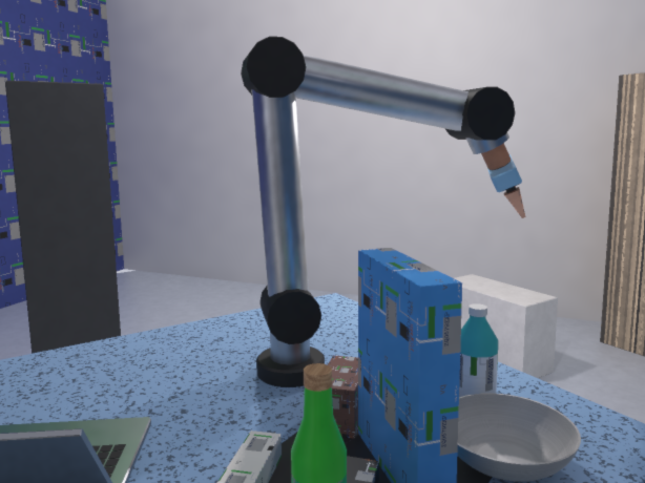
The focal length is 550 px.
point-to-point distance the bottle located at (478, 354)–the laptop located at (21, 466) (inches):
25.9
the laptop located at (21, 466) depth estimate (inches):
25.2
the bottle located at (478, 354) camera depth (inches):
35.7
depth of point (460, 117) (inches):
42.0
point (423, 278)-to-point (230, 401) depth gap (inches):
13.3
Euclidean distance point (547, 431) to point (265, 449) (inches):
16.8
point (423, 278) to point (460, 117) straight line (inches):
20.2
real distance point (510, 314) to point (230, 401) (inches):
79.1
